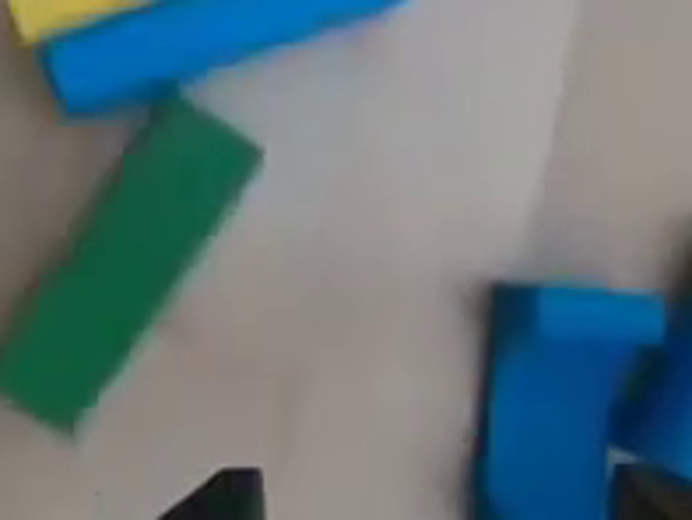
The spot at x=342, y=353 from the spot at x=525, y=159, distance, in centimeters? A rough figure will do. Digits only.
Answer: 6
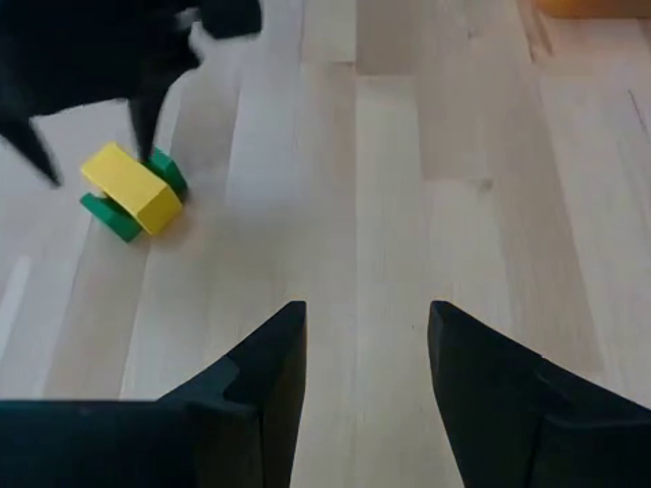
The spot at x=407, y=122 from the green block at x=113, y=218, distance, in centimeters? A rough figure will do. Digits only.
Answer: 22
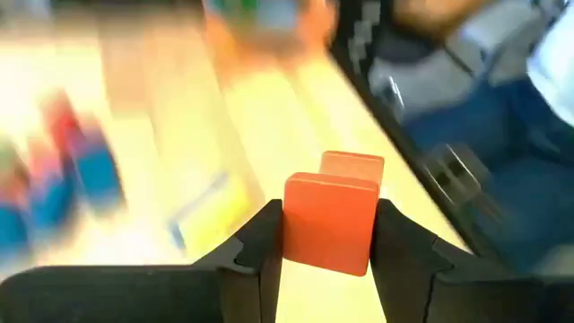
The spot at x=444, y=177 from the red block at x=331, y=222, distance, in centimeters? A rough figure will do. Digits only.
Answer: 28
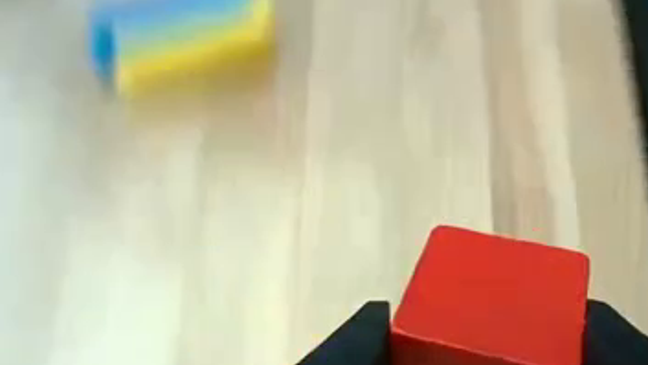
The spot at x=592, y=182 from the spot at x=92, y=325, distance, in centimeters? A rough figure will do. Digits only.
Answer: 25
